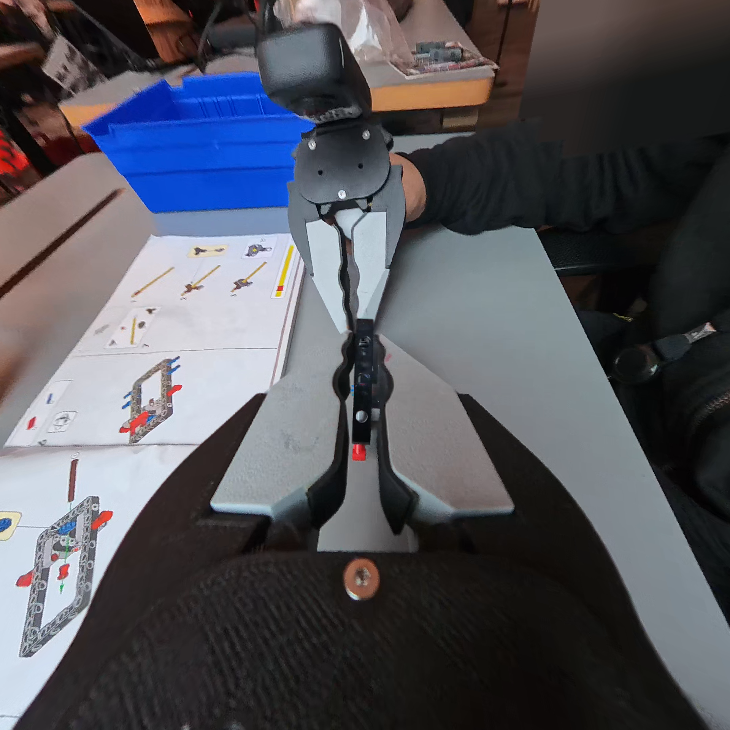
**Question:** What depth does the camera see the open instruction booklet near (177, 316) at (mm)?
**Answer:** 289 millimetres

**Question:** Checking: how far is the blue bin near (198, 151) from my camera right now (mm)?
**Answer:** 355 millimetres

**Question:** Distance of the blue bin near (198, 151) relative to the open instruction booklet near (177, 316) (mm)?
**Answer:** 213 millimetres

